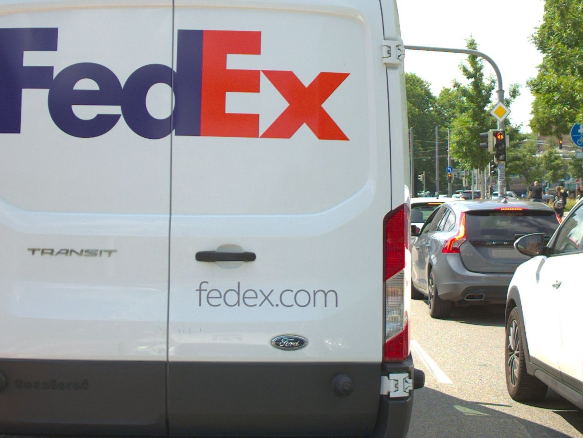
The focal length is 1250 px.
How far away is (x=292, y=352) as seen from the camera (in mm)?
4937

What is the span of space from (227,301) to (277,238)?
31 centimetres

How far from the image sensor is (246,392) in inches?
190

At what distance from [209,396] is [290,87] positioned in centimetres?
126

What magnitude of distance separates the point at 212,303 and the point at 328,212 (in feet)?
1.92

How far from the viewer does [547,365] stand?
334 inches

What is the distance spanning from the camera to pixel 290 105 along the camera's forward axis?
4.99 metres

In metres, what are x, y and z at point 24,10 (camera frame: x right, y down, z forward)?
(-1.07, -0.83, 5.01)

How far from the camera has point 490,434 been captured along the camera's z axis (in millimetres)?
8167

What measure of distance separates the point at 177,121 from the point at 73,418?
1.24m

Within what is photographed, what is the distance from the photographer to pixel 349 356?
4.92 metres

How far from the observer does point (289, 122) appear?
4935 millimetres

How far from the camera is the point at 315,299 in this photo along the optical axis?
16.1 ft

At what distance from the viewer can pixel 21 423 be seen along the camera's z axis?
4.85 m

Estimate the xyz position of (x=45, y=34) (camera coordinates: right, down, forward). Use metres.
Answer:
(-0.99, -0.74, 5.01)

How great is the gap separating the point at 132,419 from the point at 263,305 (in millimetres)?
676

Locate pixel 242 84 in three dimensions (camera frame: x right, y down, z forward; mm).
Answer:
(-192, -527, 4932)

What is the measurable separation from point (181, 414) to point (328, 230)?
915 mm
